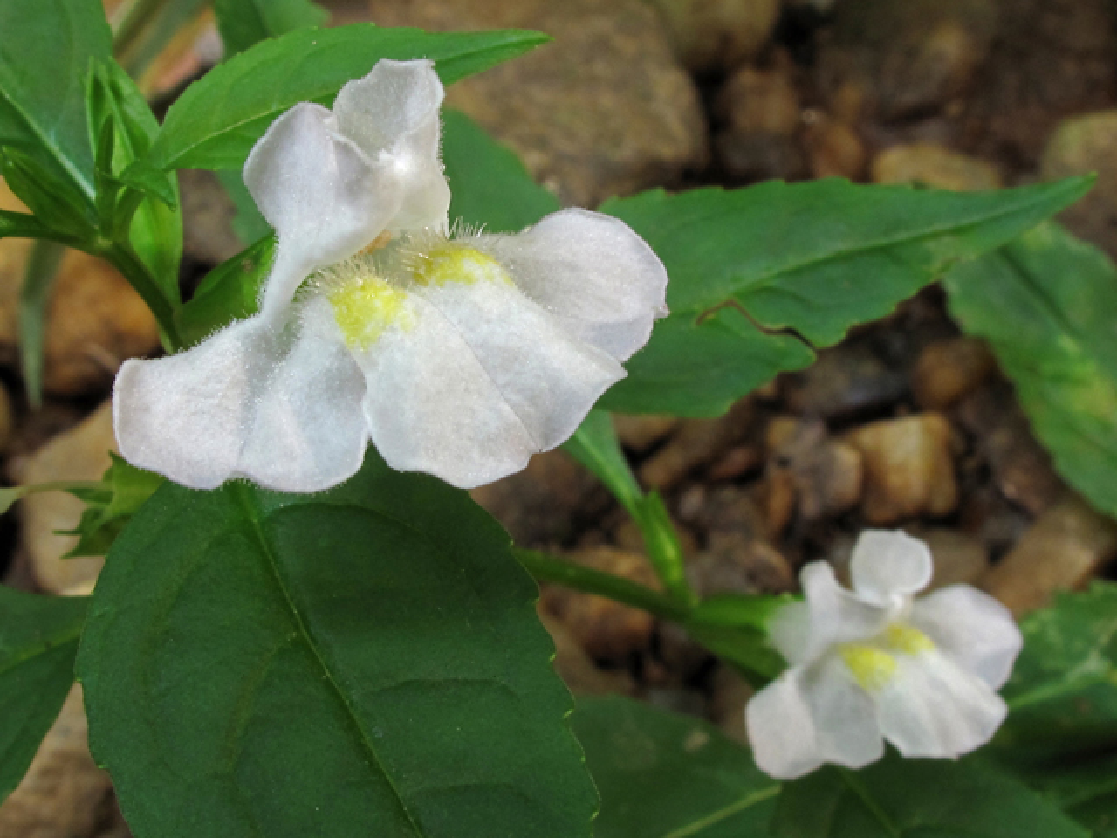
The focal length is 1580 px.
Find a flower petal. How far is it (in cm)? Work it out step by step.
Pixel: (479, 384)
Edges: (367, 402), (615, 364)
Apparent span = sqrt((615 - 367)**2 + (402 - 364)**2) = 251 px
Actual span ~ 1.0 cm
Depth = focal length * actual span / apparent span = 1580 * 1.0 / 251 = 6.3 cm
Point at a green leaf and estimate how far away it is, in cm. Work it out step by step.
Pixel: (796, 273)
Edges: (601, 402), (1086, 178)
Apparent span = sqrt((1086 - 601)**2 + (402 - 178)**2) = 534 px
Actual span ~ 3.1 cm
Depth = focal length * actual span / apparent span = 1580 * 3.1 / 534 = 9.2 cm
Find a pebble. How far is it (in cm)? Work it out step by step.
Pixel: (61, 505)
Edges: (42, 587), (105, 402)
Apparent span = sqrt((105 - 42)**2 + (587 - 402)**2) = 195 px
Actual span ~ 1.5 cm
Depth = focal length * actual span / apparent span = 1580 * 1.5 / 195 = 12.2 cm
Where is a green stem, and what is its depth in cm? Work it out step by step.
Pixel: (601, 583)
Edges: (515, 556), (688, 613)
Apparent span = sqrt((688 - 515)**2 + (613 - 556)**2) = 182 px
Actual span ~ 1.0 cm
Depth = focal length * actual span / apparent span = 1580 * 1.0 / 182 = 8.7 cm
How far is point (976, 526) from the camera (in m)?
0.126
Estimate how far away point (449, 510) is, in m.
0.072
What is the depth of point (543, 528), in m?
0.126
